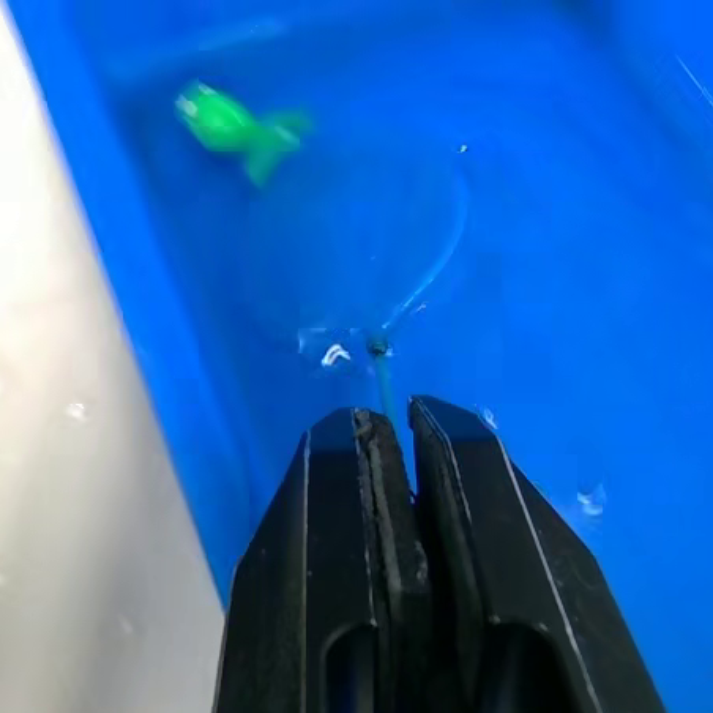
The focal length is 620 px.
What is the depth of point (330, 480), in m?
0.070
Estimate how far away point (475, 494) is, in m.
0.067
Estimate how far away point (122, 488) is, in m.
0.164
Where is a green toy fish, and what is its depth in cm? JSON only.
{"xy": [221, 125], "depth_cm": 16.7}
